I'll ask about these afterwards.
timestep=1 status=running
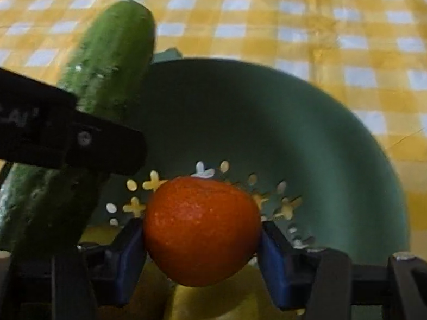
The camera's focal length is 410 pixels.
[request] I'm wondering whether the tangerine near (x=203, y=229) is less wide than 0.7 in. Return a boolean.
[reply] false
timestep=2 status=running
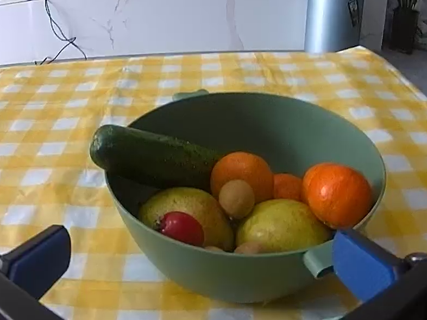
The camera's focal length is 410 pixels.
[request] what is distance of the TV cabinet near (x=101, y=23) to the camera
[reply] It's roughly 69.8 in from the lens.
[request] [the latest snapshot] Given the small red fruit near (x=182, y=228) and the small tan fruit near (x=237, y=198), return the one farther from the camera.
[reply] The more distant is the small tan fruit.
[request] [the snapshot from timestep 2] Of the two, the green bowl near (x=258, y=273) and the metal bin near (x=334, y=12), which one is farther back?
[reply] The metal bin is the more distant one.
